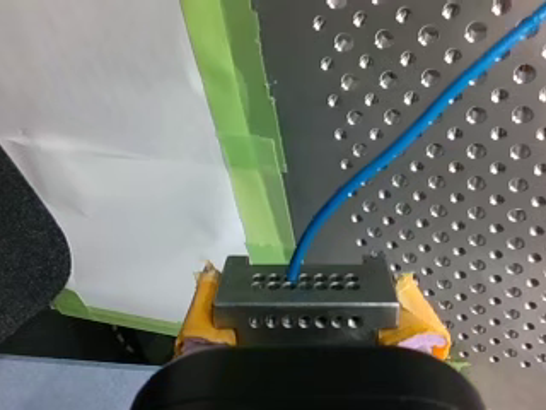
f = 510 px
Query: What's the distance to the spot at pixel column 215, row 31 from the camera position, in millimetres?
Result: Depth: 274 millimetres.
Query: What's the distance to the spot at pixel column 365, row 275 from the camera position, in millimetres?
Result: Depth: 123 millimetres.
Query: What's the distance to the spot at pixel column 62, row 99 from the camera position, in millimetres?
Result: Depth: 380 millimetres.
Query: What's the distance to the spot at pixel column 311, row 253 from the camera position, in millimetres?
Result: Depth: 356 millimetres.
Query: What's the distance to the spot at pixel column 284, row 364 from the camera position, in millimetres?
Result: Depth: 81 millimetres.
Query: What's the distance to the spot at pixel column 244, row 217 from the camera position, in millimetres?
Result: Depth: 360 millimetres.
